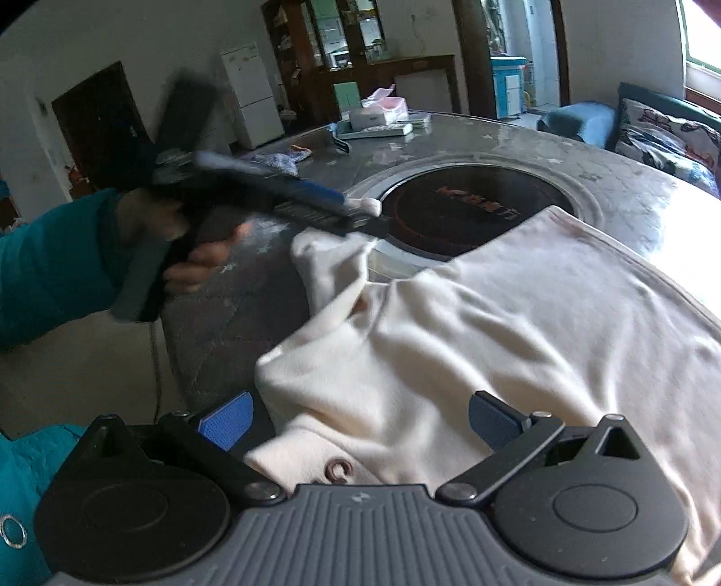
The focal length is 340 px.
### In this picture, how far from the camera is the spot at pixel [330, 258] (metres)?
0.280 metres, roughly.

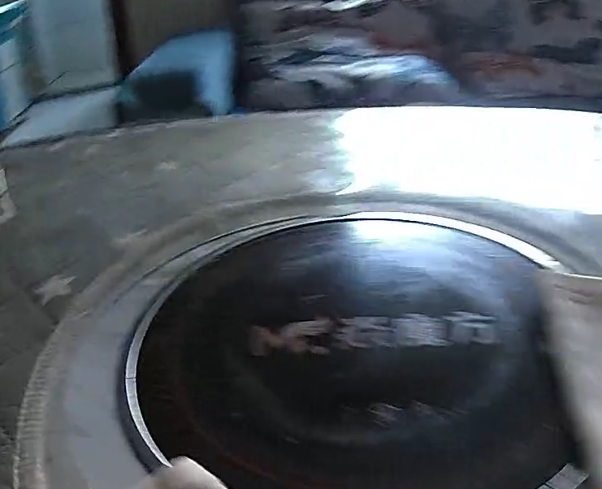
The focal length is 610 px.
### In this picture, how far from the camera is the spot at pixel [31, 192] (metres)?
0.452 metres, roughly.

